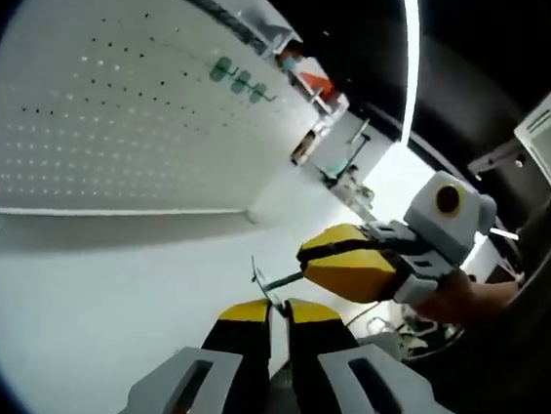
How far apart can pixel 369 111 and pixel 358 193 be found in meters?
2.529

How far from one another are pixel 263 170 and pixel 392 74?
359.3 cm

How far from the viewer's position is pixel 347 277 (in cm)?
9.3

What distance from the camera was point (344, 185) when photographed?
11.730 ft

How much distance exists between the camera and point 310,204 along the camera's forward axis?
3.866ft

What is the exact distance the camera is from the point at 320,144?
208.33 inches

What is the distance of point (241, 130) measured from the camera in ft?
1.310

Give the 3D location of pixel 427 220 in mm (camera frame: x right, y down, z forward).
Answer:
(131, 12, 144)

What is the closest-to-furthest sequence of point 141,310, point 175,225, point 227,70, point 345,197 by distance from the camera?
point 141,310 < point 227,70 < point 175,225 < point 345,197

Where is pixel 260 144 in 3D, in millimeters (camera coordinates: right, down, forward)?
(-35, -148, 474)

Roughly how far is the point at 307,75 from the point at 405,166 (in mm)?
3394

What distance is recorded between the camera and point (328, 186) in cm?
227.0

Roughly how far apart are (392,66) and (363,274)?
12.289ft

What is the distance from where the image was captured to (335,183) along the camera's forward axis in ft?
7.501

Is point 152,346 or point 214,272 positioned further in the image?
point 214,272

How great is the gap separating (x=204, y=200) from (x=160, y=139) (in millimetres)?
214

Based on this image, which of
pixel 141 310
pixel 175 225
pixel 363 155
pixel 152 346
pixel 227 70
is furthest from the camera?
pixel 363 155

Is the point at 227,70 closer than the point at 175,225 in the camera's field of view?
Yes

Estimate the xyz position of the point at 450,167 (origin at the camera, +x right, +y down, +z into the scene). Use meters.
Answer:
(4.152, -0.904, 3.559)

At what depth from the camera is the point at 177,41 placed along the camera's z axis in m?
0.186

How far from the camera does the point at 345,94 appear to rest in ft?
14.385

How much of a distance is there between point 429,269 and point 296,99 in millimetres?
442

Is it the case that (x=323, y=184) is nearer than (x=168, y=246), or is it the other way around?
(x=168, y=246)
